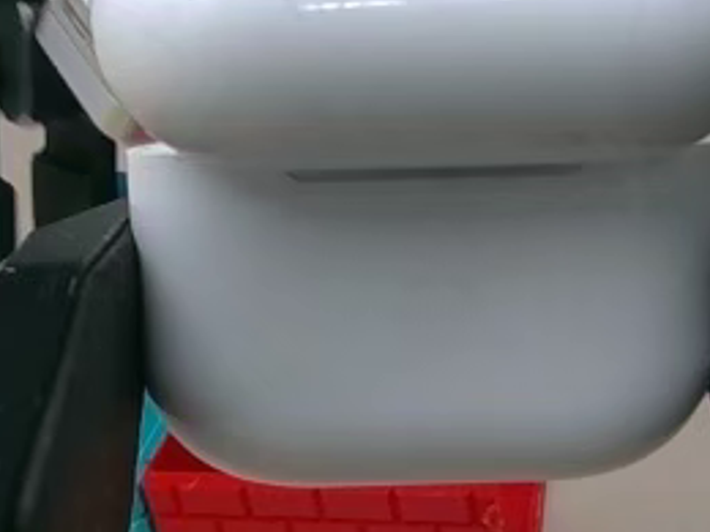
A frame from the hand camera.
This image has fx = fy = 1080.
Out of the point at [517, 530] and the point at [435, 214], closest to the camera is the point at [435, 214].
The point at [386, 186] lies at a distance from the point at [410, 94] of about 0.5in.
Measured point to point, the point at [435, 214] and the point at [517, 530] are 5.1in apart.
